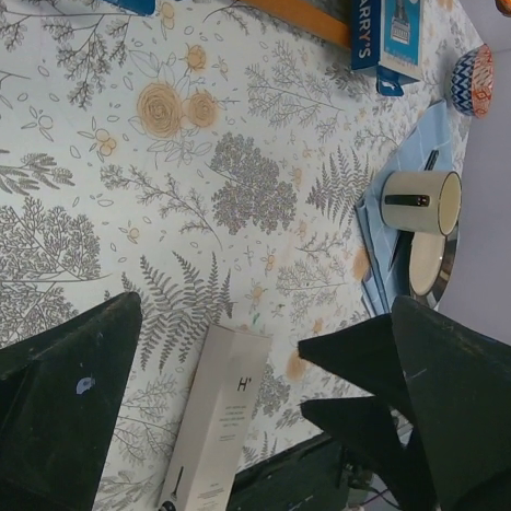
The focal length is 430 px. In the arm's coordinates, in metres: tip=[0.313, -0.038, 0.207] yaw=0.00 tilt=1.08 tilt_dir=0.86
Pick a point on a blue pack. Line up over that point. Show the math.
Blue pack: at (388, 12)
Spot straight below the gripper: (38, 251)
Offset right in the picture ≈ 0.324 m
Offset up in the picture ≈ 0.218 m
Picture right, in the arm's axes = (cos(yaw), sin(yaw)) = (cos(0.00), sin(0.00)) = (1.000, 0.000)
Picture up, in the arm's axes = (-sin(yaw), cos(yaw)) = (0.000, 1.000)
Move = offset right × picture right + offset up × picture up = 0.324 × (1.000, 0.000) + 0.218 × (0.000, 1.000) = (0.324, 0.218) m
Target = tip + move = (0.313, -0.038) + (0.324, 0.218) = (0.637, 0.180) m
Distance to move = √(0.324² + 0.218²) = 0.391 m
Already lined up (within 0.02 m)? 0.391 ≥ 0.02, so no
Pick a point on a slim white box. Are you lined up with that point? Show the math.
Slim white box: at (225, 387)
Spot straight below the gripper: (38, 251)
Offset right in the picture ≈ 0.131 m
Offset up in the picture ≈ -0.129 m
Picture right, in the arm's axes = (cos(yaw), sin(yaw)) = (cos(0.00), sin(0.00)) = (1.000, 0.000)
Picture up, in the arm's axes = (-sin(yaw), cos(yaw)) = (0.000, 1.000)
Move = offset right × picture right + offset up × picture up = 0.131 × (1.000, 0.000) + (-0.129) × (0.000, 1.000) = (0.131, -0.129) m
Target = tip + move = (0.313, -0.038) + (0.131, -0.129) = (0.444, -0.167) m
Distance to move = √(0.131² + (-0.129)²) = 0.184 m
Lined up (within 0.02 m)? 0.184 ≥ 0.02, so no
